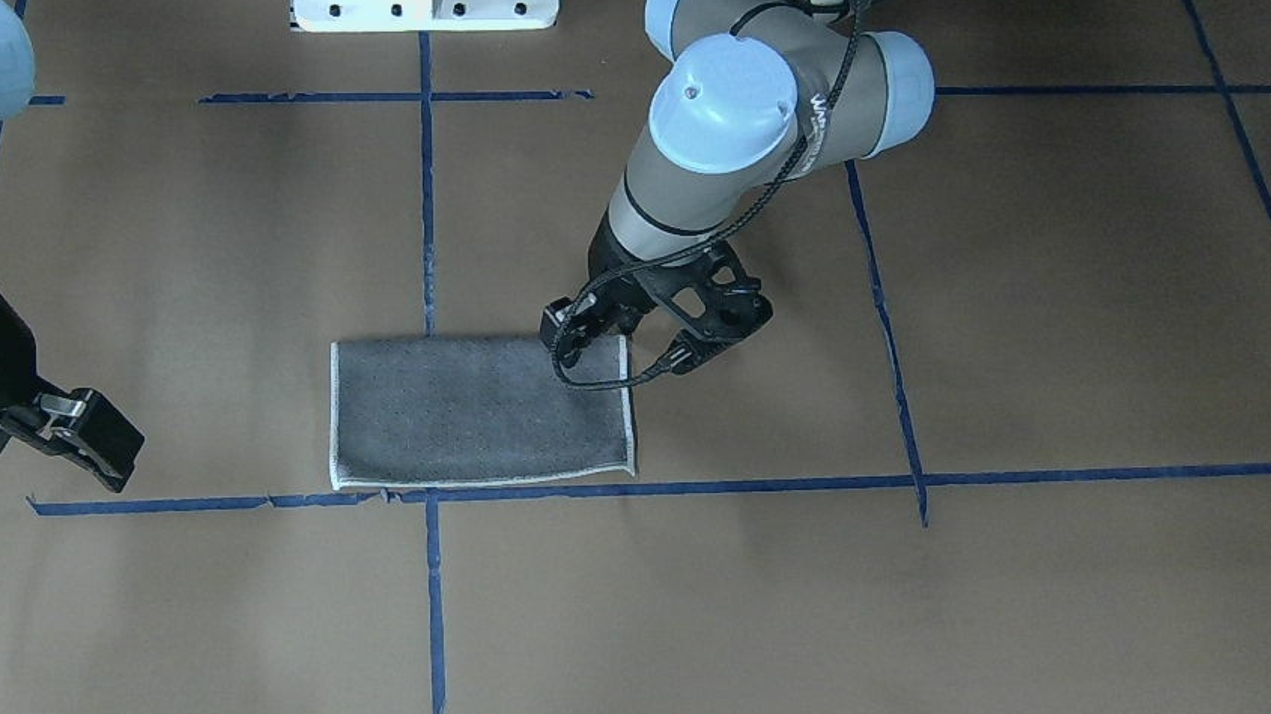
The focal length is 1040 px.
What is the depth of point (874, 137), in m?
0.654
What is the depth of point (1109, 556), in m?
0.840
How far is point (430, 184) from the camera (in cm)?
95.8
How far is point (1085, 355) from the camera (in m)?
0.912
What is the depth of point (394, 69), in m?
1.009
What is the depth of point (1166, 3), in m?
1.086
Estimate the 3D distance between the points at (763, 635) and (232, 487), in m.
0.433
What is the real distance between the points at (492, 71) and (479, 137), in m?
0.080
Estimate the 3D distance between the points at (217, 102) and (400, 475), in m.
0.411
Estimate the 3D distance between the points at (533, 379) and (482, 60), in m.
0.345
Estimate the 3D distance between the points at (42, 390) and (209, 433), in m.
0.276
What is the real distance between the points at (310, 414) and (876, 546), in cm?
47.2
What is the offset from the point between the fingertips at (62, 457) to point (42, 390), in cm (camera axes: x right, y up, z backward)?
2.8, 4.5, 9.3
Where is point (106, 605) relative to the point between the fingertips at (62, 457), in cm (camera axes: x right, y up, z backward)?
-1.8, -12.2, -12.0
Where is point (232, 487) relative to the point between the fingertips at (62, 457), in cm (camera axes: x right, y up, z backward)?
6.7, -3.8, -16.3
